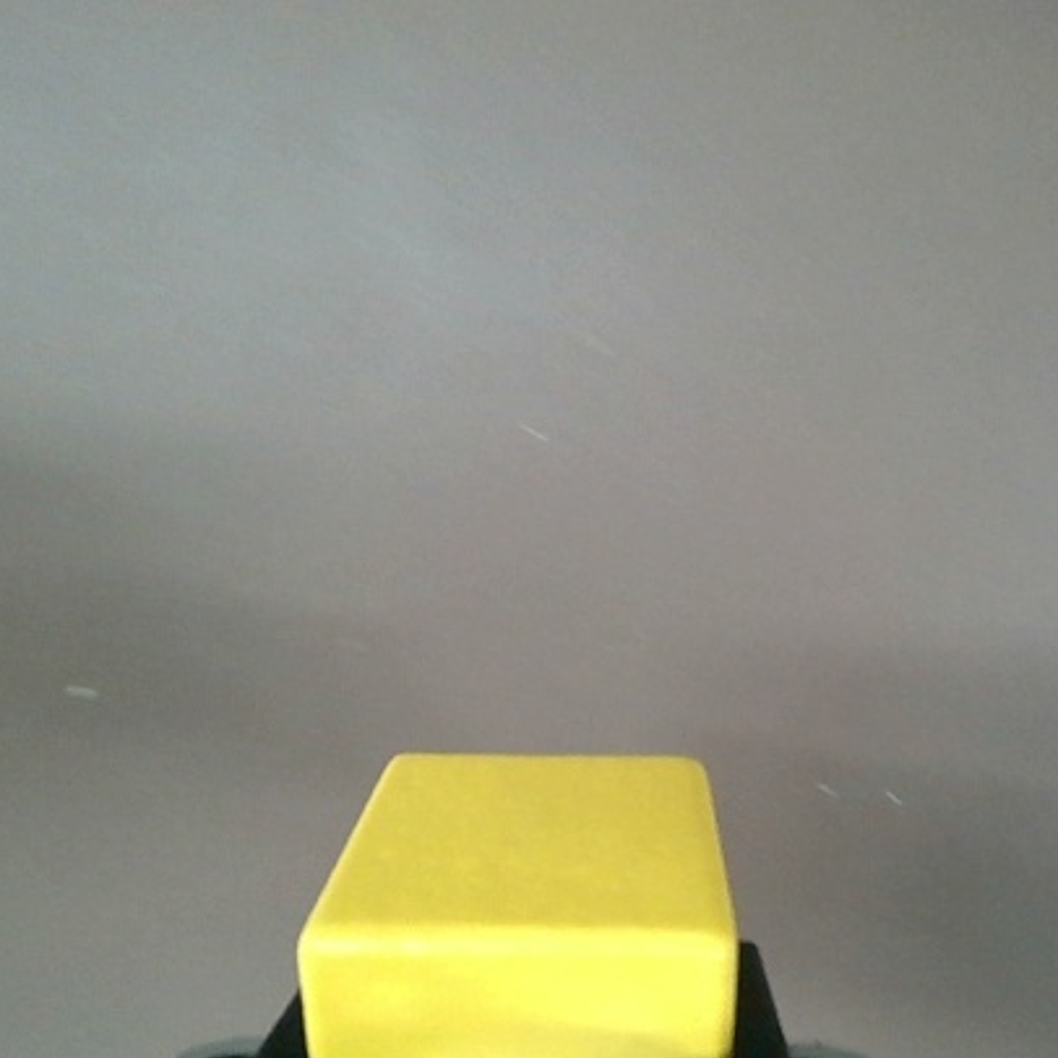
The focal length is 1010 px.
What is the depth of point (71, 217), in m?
0.330
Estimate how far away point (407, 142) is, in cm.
31.1
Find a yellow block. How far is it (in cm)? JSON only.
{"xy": [519, 944], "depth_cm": 11.3}
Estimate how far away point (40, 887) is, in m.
0.376
